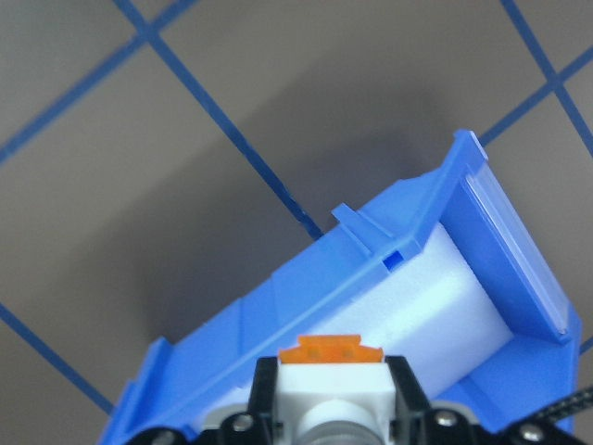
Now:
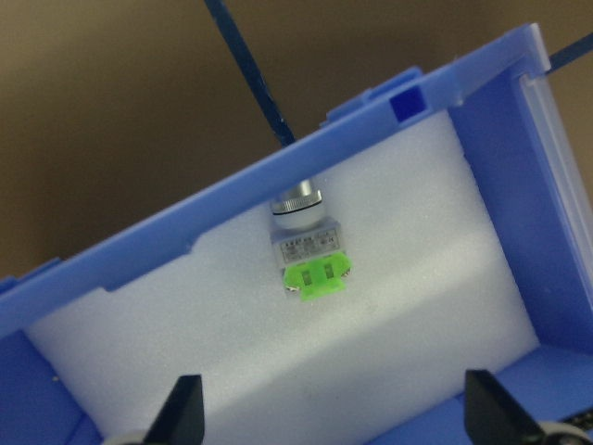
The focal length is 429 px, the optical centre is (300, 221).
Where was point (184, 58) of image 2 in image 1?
[227, 186]
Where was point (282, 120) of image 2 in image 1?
[304, 213]
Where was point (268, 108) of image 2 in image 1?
[292, 209]
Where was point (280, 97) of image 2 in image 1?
[299, 199]
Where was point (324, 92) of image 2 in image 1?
[331, 189]
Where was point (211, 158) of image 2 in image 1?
[257, 250]
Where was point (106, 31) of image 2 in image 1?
[169, 178]
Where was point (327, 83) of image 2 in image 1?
[332, 183]
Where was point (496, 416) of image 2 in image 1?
on the gripper
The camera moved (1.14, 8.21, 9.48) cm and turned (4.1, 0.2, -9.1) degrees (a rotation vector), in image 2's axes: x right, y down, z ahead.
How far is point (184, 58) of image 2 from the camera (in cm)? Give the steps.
Same point in image 1: (227, 186)
Lens distortion: small
With the camera's turn undone = (227, 186) rotated by (-4.1, -0.2, 9.1) degrees = (230, 205)
Parallax in y = 205 − 58 = 147 px
Pixels from centre = 205 − 221 = -16 px
Depth = (focal length × move down − pixels from centre × move ahead) ÷ parallax = (429 × 8.21 − (-16) × 9.48) ÷ 147 = (3522.09 − (-151.68)) ÷ 147 = 3673.77 ÷ 147 = 25.0 cm
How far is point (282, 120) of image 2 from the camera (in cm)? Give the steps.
Same point in image 1: (304, 213)
Lens distortion: small
With the camera's turn undone = (304, 213) rotated by (-4.1, -0.2, 9.1) degrees = (301, 244)
Parallax in y = 244 − 120 = 124 px
Pixels from centre = 244 − 221 = 23 px
Depth = (focal length × move down − pixels from centre × move ahead) ÷ parallax = (429 × 8.21 − 23 × 9.48) ÷ 124 = (3522.09 − 218.04) ÷ 124 = 3304.05 ÷ 124 = 26.6 cm
